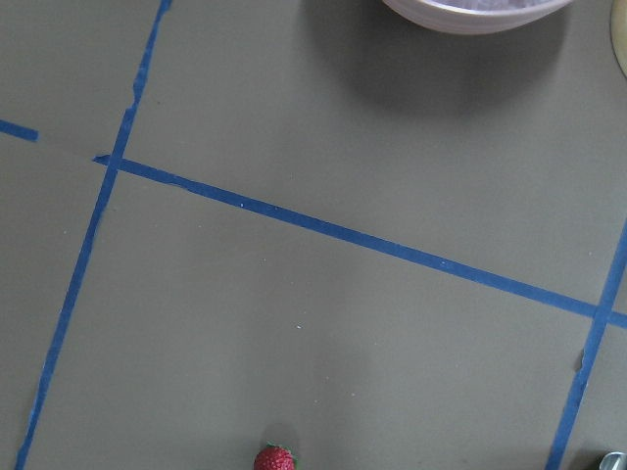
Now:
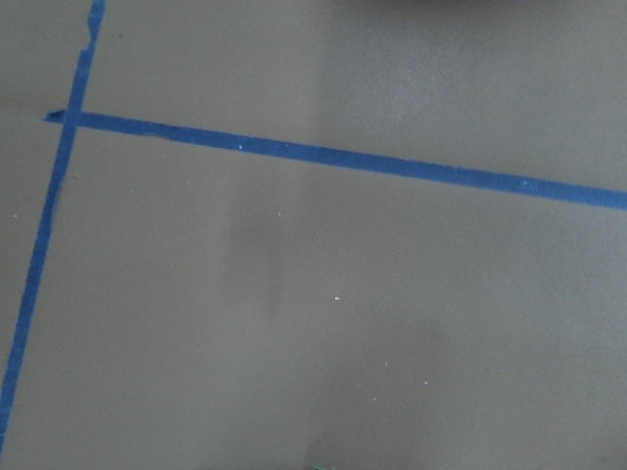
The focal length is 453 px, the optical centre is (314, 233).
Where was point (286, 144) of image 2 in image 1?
[276, 208]
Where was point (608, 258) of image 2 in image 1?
[493, 324]
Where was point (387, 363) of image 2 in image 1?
[328, 377]
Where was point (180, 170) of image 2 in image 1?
[194, 216]
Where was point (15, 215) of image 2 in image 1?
[64, 231]
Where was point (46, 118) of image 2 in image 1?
[95, 160]
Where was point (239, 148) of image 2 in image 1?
[240, 205]
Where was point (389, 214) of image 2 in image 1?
[344, 272]
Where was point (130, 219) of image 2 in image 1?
[153, 247]
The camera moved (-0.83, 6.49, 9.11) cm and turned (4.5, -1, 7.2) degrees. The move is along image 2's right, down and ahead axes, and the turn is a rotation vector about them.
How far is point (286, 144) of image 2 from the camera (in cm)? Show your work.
In image 1: (276, 208)
Lens distortion: small
Without the rotation = (276, 208) rotated by (-4.5, 1, -7.2) degrees = (283, 248)
Disparity in y = 248 - 144 = 104 px
Pixels from centre = 248 - 233 = 15 px
Depth = (focal length * move down - pixels from centre * move ahead) / disparity = (453 * 6.49 - 15 * 9.11) / 104 = (2939.97 - 136.65) / 104 = 2803.32 / 104 = 27.0 cm
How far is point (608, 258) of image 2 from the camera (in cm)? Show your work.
In image 1: (493, 324)
Lens distortion: small
Without the rotation = (493, 324) rotated by (-4.5, 1, -7.2) degrees = (518, 338)
Disparity in x = 518 - 608 = -90 px
Pixels from centre = 518 - 314 = 204 px
Depth = (focal length * move right - pixels from centre * move ahead) / disparity = (453 * (-0.83) - 204 * 9.11) / (-90) = (-375.99 - 1858.44) / (-90) = -2234.43 / (-90) = 24.8 cm
